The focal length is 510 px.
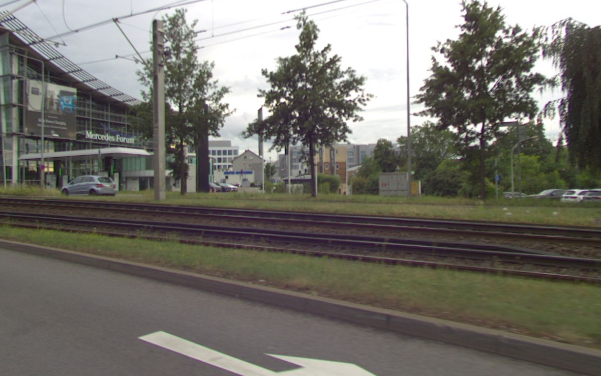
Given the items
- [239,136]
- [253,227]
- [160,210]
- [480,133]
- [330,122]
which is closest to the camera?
[253,227]

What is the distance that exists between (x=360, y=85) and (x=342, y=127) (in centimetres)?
311

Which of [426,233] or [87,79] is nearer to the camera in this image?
[426,233]

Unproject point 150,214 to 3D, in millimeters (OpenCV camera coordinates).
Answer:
(-4939, 846, 16554)

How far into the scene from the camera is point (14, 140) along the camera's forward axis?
6586 centimetres

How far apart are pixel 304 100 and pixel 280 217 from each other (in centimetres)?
1715

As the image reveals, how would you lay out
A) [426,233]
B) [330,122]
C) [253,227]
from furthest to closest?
[330,122], [253,227], [426,233]

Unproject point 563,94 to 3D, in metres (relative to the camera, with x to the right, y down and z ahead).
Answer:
(14.00, -4.86, 27.54)

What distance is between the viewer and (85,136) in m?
75.2

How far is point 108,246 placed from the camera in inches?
378

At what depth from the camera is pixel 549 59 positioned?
80.4ft

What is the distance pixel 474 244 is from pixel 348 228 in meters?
3.46

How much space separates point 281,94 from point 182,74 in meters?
8.26

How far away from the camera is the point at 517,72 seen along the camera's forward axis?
950 inches

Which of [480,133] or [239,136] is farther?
[239,136]

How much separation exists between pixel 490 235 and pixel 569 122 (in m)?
18.3

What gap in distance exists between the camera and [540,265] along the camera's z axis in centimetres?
872

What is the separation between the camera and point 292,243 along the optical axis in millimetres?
11394

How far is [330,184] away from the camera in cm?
6317

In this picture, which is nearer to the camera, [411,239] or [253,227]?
[411,239]

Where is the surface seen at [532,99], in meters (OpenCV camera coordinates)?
(11.62, -4.32, 25.85)

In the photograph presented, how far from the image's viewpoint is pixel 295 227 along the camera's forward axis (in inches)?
529

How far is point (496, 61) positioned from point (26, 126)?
6148 cm
